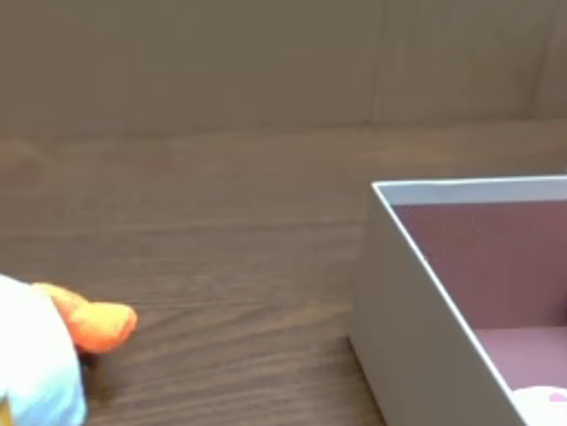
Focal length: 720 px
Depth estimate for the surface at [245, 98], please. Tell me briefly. The depth of the surface at [245, 98] is 0.613 m.
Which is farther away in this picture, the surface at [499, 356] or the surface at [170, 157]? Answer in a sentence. Ranking the surface at [499, 356] and the surface at [170, 157] by depth, the farther comes out as the surface at [170, 157].
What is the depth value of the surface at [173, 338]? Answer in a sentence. The range from the camera to the surface at [173, 338] is 0.379 m.
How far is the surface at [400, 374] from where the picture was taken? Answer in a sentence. The photo places the surface at [400, 374] at a depth of 0.320 m.
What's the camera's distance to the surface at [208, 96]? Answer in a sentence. As far as I can tell, the surface at [208, 96] is 0.604 m from the camera.
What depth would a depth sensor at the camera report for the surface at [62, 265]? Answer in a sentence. Measured from the camera, the surface at [62, 265] is 0.427 m away.
